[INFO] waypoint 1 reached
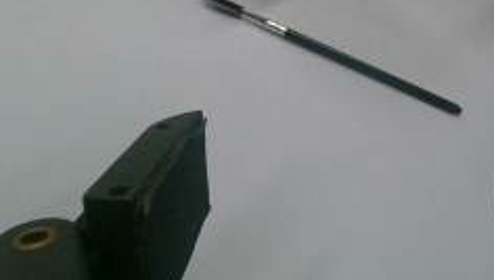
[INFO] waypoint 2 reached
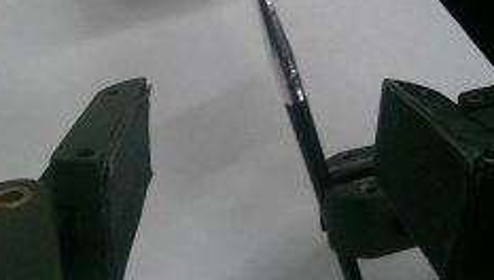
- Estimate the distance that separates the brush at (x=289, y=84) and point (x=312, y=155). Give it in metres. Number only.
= 0.022
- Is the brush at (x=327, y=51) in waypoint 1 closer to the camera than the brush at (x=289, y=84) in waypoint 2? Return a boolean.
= False
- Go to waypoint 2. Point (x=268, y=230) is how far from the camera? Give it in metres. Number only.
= 0.222
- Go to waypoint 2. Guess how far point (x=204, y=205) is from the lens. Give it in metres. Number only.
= 0.206
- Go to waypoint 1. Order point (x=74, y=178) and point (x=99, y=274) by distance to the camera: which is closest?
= point (x=99, y=274)
